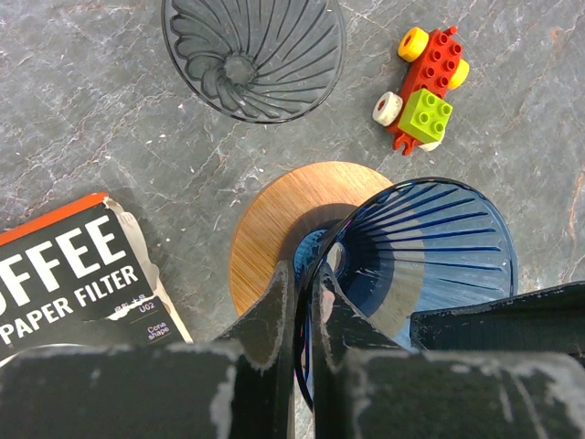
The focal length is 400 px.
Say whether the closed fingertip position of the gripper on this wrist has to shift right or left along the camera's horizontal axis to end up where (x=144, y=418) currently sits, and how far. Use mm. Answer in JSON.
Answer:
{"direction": "left", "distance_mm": 16}

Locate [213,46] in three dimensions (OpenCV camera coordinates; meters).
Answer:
(-0.053, -0.117, 0.268)

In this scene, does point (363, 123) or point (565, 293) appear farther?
point (363, 123)

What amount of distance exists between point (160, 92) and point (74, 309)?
0.528ft

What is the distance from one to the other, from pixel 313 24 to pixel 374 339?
0.769 ft

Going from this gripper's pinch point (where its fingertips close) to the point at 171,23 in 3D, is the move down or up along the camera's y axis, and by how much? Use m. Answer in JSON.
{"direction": "up", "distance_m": 0.127}

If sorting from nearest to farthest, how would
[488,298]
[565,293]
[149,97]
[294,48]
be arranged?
[565,293] < [488,298] < [294,48] < [149,97]

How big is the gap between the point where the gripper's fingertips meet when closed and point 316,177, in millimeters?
51

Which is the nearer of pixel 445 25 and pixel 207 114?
pixel 207 114

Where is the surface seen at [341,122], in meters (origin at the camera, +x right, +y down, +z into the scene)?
(0.042, -0.084, 0.340)

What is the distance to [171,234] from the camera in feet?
0.99

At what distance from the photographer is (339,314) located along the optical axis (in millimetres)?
94

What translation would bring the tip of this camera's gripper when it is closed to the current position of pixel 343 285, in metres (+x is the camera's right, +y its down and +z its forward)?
(0.021, 0.014, 0.048)

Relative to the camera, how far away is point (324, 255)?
13.2 centimetres

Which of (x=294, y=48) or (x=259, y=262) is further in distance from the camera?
(x=294, y=48)

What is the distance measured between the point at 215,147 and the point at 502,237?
0.723ft

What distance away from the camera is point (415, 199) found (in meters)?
0.17

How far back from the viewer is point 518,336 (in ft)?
0.46

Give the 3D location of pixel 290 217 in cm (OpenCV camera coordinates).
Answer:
(-0.1, -0.1, 18.0)

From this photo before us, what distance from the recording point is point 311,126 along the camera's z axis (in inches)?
13.08

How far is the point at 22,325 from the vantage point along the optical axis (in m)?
0.23

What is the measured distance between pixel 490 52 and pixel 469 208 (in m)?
0.31

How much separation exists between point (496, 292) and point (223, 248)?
8.23 inches

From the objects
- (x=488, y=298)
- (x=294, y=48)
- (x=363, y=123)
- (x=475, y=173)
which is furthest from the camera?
(x=475, y=173)

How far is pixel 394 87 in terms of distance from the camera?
13.93 inches

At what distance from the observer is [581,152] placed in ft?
1.41

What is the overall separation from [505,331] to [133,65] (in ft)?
0.94
